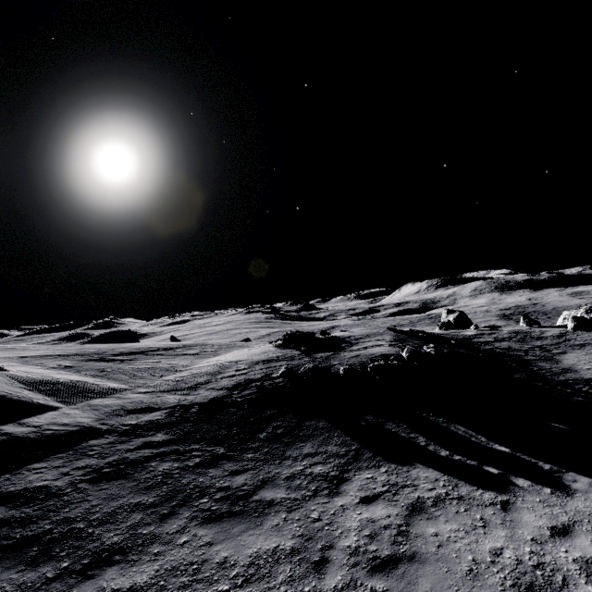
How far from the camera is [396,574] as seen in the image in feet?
18.9

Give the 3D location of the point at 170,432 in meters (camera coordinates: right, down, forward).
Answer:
(-5.18, 5.64, 12.23)

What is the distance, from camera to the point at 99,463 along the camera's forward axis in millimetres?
9820

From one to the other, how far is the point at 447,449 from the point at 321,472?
172 inches

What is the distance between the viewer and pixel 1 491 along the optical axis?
8.32 meters

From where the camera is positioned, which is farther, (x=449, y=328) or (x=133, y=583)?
(x=449, y=328)

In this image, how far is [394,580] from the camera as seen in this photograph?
5641 millimetres

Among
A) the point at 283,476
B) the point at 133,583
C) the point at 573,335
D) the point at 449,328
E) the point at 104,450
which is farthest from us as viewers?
the point at 449,328

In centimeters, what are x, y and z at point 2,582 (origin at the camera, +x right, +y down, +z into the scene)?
(-579, 564, 583)

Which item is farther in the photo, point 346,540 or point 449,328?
point 449,328

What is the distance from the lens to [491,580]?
18.0 ft

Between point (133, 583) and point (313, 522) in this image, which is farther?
point (313, 522)

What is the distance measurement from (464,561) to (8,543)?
9.90 metres

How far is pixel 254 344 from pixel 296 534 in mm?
25352

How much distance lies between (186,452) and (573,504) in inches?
441

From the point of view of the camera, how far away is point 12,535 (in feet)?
22.7

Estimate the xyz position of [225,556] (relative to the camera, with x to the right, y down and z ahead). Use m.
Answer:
(-1.53, 5.63, 6.40)

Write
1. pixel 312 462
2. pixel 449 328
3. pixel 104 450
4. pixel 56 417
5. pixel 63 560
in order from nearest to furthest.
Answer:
pixel 63 560
pixel 312 462
pixel 104 450
pixel 56 417
pixel 449 328

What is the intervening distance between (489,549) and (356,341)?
17.6m

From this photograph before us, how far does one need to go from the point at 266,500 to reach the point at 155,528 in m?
2.77

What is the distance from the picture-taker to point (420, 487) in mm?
8266

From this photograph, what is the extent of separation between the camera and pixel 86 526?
284 inches

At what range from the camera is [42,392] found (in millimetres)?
15281
